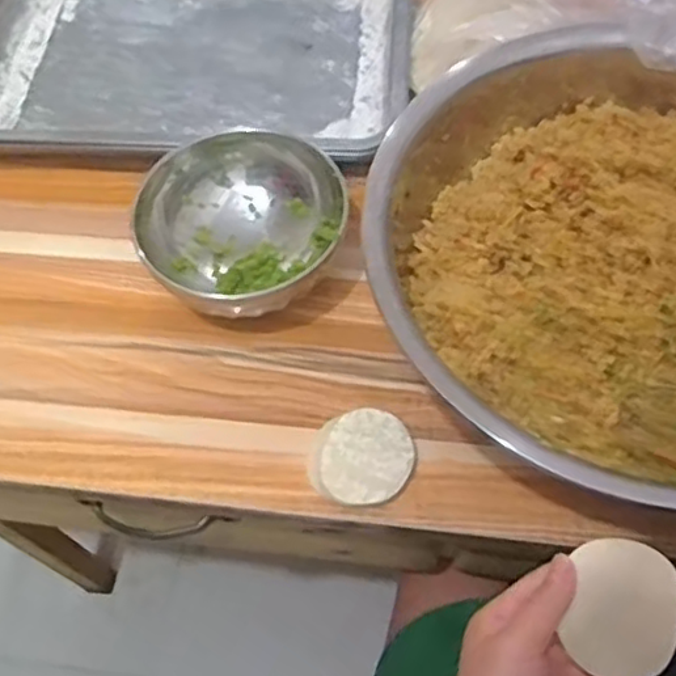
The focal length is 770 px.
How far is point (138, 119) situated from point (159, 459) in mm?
325

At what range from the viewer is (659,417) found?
39.8cm

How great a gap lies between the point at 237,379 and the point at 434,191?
200 mm

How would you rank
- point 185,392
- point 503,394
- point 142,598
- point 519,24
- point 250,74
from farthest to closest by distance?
point 142,598 > point 250,74 > point 519,24 > point 185,392 > point 503,394

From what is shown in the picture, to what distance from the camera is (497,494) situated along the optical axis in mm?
511

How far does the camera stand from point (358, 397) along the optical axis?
0.548m

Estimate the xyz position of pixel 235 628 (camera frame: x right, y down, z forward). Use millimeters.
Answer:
(-150, 422, 1124)

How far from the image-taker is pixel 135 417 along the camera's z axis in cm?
55.1

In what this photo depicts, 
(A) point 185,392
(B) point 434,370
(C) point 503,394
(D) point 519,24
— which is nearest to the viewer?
(B) point 434,370

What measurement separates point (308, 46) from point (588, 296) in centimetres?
38.7

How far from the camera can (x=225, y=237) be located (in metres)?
0.601

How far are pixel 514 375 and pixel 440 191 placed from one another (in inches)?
6.19

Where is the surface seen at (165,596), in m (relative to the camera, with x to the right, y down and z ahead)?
(-0.250, 0.376, 1.123)

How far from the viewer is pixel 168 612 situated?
111.8 centimetres

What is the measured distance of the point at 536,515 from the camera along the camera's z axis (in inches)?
19.72

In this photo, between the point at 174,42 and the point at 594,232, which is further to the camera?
the point at 174,42

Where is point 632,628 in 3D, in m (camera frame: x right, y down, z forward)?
(0.141, 0.139, 0.369)

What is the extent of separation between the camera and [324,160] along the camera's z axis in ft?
1.897

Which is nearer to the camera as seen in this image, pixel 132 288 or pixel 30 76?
pixel 132 288

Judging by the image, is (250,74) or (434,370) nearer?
(434,370)

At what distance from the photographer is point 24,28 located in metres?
0.748

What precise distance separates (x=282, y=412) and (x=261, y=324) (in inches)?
2.93

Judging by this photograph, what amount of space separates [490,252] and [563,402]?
115 mm
